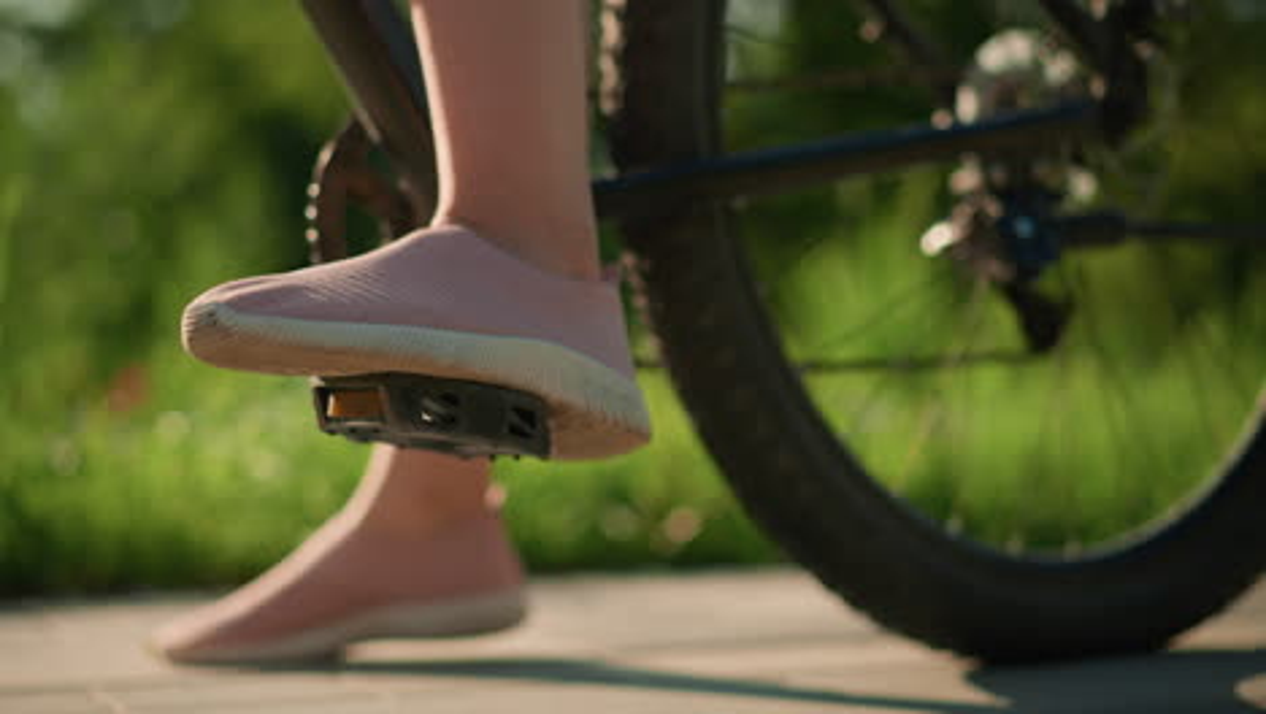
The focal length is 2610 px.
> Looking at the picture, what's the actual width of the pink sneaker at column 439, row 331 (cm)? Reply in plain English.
From the image, the width of the pink sneaker at column 439, row 331 is estimated at 7.7 cm.
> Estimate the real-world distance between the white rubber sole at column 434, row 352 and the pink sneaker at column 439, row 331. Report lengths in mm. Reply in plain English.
In the real scene, the white rubber sole at column 434, row 352 and the pink sneaker at column 439, row 331 are separated by 20 mm, point to point.
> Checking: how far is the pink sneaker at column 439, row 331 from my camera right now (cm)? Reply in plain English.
Seen from the camera, the pink sneaker at column 439, row 331 lies at a depth of 133.9 cm.
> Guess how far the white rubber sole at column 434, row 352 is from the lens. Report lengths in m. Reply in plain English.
The depth of the white rubber sole at column 434, row 352 is 1.323 m.
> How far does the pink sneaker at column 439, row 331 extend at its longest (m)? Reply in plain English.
In the real world, the longest dimension of the pink sneaker at column 439, row 331 is about 0.230 m.
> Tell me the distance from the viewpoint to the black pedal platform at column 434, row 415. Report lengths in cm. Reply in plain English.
From the viewpoint of this photo, the black pedal platform at column 434, row 415 is 134.0 cm away.
